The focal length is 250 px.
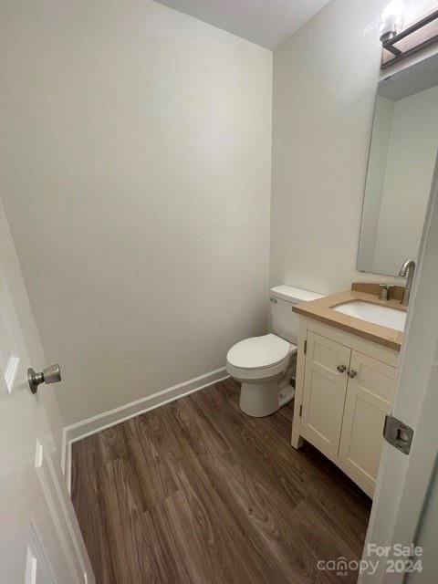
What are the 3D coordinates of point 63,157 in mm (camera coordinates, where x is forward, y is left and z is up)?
(1251, 790, 684)

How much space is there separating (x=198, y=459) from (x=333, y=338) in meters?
1.04

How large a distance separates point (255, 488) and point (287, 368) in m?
0.81

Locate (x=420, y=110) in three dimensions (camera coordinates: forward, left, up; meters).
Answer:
(1.16, -0.95, 0.85)

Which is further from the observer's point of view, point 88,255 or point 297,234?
point 297,234

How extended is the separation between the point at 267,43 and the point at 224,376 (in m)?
2.45

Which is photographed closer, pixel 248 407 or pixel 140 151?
pixel 140 151

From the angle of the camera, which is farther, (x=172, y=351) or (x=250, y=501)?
(x=172, y=351)

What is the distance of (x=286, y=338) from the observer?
188 cm

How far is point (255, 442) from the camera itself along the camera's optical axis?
153cm

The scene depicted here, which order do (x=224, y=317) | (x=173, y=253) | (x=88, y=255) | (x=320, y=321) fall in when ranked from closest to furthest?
1. (x=320, y=321)
2. (x=88, y=255)
3. (x=173, y=253)
4. (x=224, y=317)

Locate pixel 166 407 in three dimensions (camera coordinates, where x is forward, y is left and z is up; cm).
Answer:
(183, 39, -86)

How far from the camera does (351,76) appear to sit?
4.38 ft

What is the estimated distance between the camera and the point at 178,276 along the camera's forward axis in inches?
67.7

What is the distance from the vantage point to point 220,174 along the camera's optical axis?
5.65 feet

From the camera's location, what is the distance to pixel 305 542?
1.05 metres

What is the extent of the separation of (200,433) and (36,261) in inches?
55.0

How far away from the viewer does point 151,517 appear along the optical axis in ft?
3.80

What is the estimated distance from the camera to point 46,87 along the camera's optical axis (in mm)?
1161

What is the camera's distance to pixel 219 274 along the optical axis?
1.89 m

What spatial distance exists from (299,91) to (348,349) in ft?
5.39

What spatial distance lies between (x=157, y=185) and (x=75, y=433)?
165cm

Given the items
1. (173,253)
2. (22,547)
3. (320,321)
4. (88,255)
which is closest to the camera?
(22,547)
